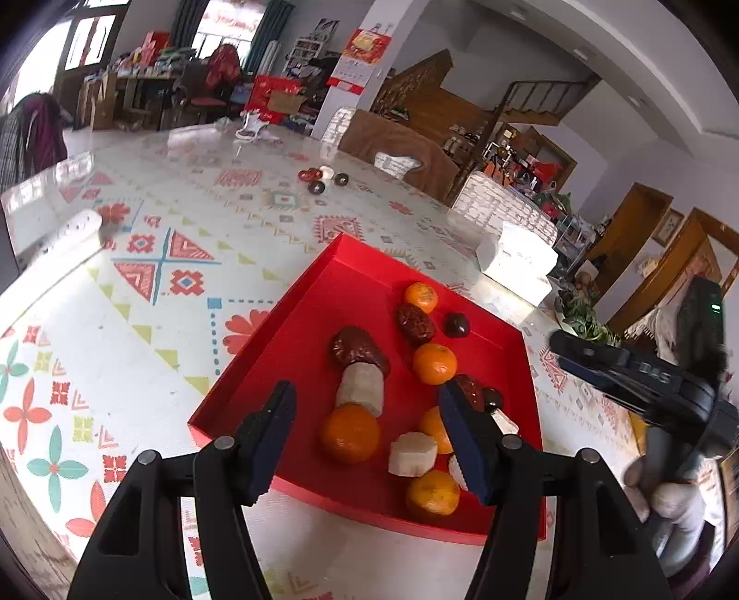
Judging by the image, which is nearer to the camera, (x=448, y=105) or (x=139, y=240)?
(x=139, y=240)

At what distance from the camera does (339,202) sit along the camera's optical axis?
0.425 m

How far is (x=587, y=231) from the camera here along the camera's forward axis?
296.3 centimetres

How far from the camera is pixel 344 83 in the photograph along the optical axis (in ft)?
6.242

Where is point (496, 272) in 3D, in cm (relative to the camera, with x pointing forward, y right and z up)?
(44.4, 21.6, 6.5)

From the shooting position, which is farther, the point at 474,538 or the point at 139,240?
the point at 139,240

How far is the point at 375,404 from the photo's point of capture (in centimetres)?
16.7

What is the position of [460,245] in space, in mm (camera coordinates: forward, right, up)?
(513, 176, 125)

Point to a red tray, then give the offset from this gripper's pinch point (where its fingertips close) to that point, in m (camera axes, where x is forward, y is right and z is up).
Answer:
[299, 323], offset (0.088, -0.054, 0.025)

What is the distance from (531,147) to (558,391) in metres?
4.697

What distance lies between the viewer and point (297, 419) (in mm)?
163

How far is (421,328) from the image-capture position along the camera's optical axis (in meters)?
0.242

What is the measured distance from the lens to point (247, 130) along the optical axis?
51.8 cm

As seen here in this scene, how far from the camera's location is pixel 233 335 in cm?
18.7

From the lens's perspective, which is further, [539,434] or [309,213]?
[309,213]

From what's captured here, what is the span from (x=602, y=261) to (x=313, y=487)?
4263 millimetres

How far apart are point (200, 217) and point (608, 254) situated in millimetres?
4274

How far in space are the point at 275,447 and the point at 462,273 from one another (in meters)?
0.396
